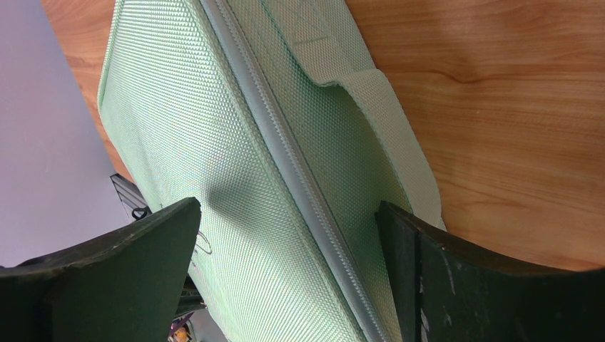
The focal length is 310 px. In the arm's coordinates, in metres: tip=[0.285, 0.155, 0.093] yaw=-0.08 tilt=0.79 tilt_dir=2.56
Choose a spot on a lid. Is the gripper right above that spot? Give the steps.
Lid: pixel (235, 178)
Where the gripper would land: (287, 206)
Offset right in the picture ≈ -0.014 m
Offset up in the picture ≈ 0.019 m
Picture right, in the arm's axes = (cos(yaw), sin(yaw)) = (cos(-0.08), sin(-0.08)) = (0.997, -0.080)
Picture up, in the arm's axes = (-sin(yaw), cos(yaw)) = (0.080, 0.997)
Move = offset right × picture right + offset up × picture up = -0.014 × (0.997, -0.080) + 0.019 × (0.080, 0.997) = (-0.012, 0.020) m
Target = tip + move = (0.285, 0.155) + (-0.012, 0.020) = (0.273, 0.175) m
Length of the move = √((-0.012)² + 0.020²) = 0.023 m
Lined up (within 0.02 m)? 0.023 ≥ 0.02, so no
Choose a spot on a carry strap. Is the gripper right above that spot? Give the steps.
Carry strap: pixel (385, 135)
Where the gripper would land: (287, 206)
Offset right in the picture ≈ 0.032 m
Offset up in the picture ≈ 0.037 m
Picture right, in the arm's axes = (cos(yaw), sin(yaw)) = (cos(-0.08), sin(-0.08)) = (0.997, -0.080)
Picture up, in the arm's axes = (-sin(yaw), cos(yaw)) = (0.080, 0.997)
Move = offset right × picture right + offset up × picture up = 0.032 × (0.997, -0.080) + 0.037 × (0.080, 0.997) = (0.035, 0.034) m
Target = tip + move = (0.285, 0.155) + (0.035, 0.034) = (0.320, 0.189) m
Length of the move = √(0.035² + 0.034²) = 0.049 m
Lined up (within 0.02 m)? 0.049 ≥ 0.02, so no
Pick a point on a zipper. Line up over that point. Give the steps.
Zipper: pixel (285, 157)
Where the gripper would land: (287, 206)
Offset right in the picture ≈ 0.011 m
Offset up in the picture ≈ 0.036 m
Picture right, in the arm's axes = (cos(yaw), sin(yaw)) = (cos(-0.08), sin(-0.08)) = (0.997, -0.080)
Picture up, in the arm's axes = (-sin(yaw), cos(yaw)) = (0.080, 0.997)
Move = offset right × picture right + offset up × picture up = 0.011 × (0.997, -0.080) + 0.036 × (0.080, 0.997) = (0.014, 0.035) m
Target = tip + move = (0.285, 0.155) + (0.014, 0.035) = (0.299, 0.190) m
Length of the move = √(0.014² + 0.035²) = 0.038 m
Already lined up (within 0.02 m)? 0.038 ≥ 0.02, so no
